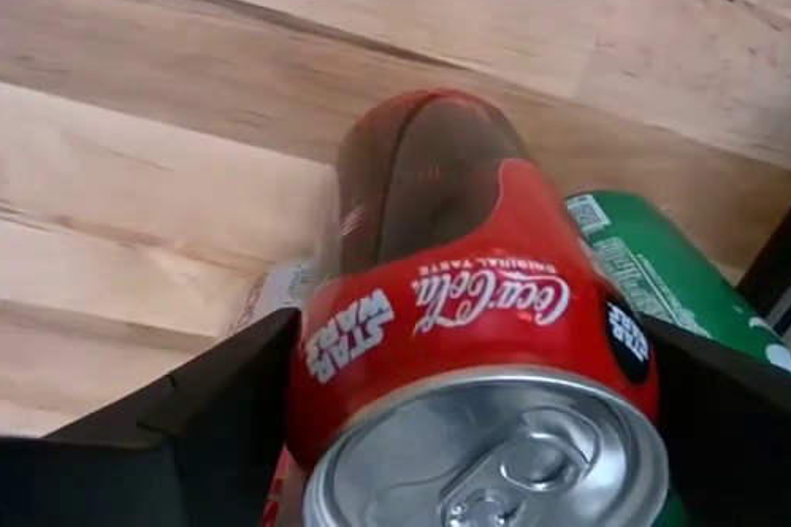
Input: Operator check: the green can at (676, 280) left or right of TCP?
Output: Right.
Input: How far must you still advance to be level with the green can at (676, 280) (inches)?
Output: About 1.1 inches.
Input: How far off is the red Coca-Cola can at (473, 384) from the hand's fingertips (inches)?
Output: About 1.7 inches.
